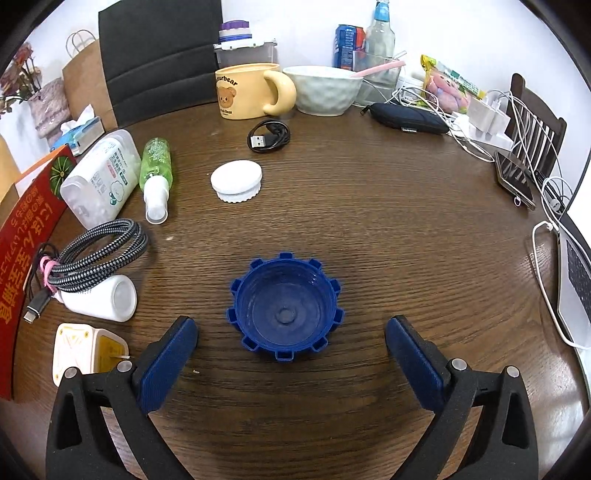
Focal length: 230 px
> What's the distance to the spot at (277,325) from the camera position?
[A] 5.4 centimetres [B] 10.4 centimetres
B
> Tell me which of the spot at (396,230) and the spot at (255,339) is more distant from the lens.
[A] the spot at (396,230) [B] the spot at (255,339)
A
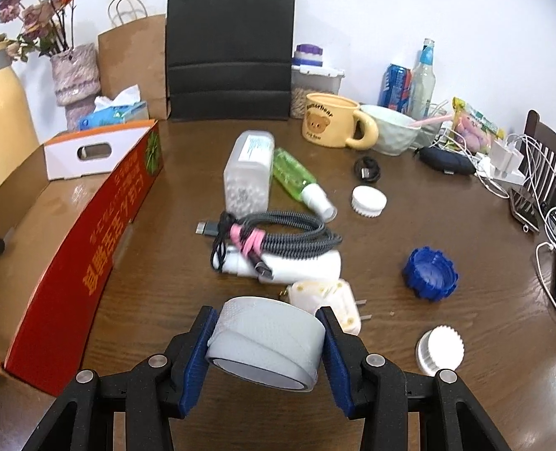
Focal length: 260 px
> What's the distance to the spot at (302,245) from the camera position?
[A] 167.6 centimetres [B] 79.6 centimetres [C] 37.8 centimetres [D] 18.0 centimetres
D
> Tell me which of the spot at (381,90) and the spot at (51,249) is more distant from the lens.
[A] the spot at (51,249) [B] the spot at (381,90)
B
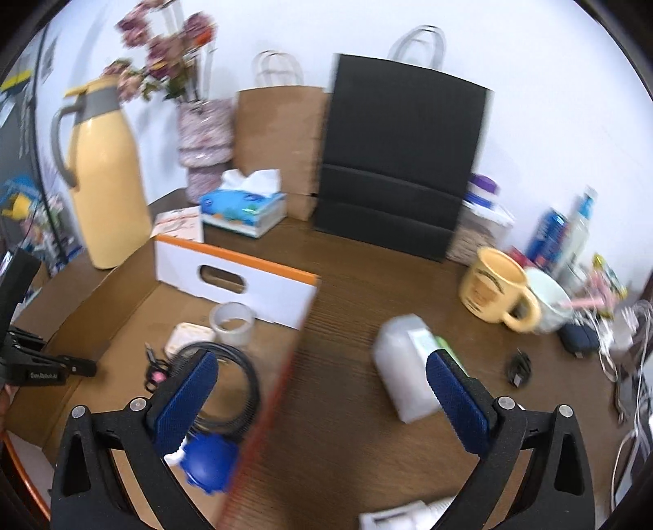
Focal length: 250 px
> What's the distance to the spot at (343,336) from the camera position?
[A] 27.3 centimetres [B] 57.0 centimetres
A
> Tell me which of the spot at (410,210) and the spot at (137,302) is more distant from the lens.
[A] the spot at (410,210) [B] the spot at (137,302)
A
